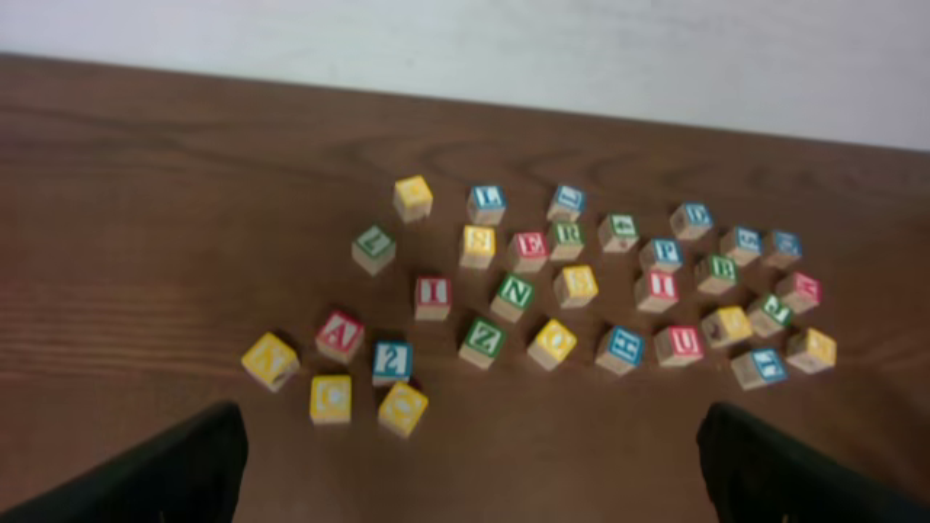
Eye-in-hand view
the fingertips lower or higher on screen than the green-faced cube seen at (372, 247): lower
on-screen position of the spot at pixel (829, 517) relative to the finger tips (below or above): below
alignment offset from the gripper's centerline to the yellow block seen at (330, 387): 10.8 cm left, then 17.8 cm down
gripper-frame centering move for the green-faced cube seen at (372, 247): 8.8 cm left, then 10.8 cm down
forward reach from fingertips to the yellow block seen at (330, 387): 21.7 cm
